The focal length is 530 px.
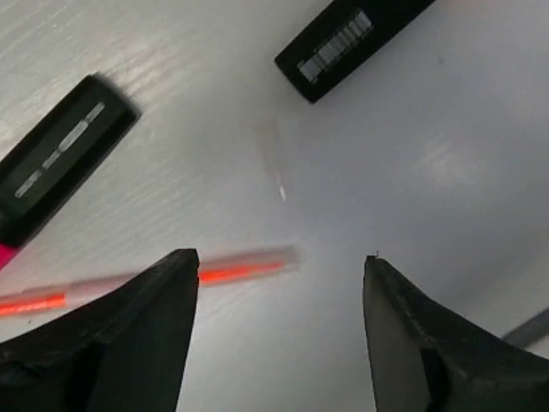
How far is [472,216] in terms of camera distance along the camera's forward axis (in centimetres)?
23.9

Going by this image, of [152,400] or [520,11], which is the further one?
[520,11]

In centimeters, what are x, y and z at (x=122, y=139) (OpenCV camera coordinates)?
(-6.1, -2.7, 21.5)

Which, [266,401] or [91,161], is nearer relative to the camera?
[91,161]

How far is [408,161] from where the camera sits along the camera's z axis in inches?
9.00

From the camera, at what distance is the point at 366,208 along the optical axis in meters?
0.233

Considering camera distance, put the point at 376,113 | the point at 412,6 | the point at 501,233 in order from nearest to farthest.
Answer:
the point at 412,6 < the point at 376,113 < the point at 501,233

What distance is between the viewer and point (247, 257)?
0.766 feet

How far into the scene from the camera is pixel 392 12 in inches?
7.73

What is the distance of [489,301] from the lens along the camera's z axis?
0.252m

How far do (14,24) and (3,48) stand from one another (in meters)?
0.010

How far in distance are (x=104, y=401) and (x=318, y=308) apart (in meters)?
0.173

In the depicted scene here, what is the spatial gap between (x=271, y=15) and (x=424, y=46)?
0.211 ft

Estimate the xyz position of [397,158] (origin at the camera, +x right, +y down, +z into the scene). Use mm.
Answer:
(54, -21, 228)

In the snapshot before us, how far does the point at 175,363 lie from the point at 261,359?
0.131 meters

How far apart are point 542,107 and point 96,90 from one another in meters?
0.188

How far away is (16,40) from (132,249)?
0.305 ft

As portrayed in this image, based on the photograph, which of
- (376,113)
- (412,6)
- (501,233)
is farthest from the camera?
(501,233)

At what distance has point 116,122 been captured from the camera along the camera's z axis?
203mm

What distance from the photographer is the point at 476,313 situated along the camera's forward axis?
254mm

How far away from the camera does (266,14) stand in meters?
0.207

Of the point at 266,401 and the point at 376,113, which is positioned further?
the point at 266,401

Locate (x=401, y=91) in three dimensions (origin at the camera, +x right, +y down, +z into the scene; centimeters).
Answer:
(5.4, -4.8, 22.0)
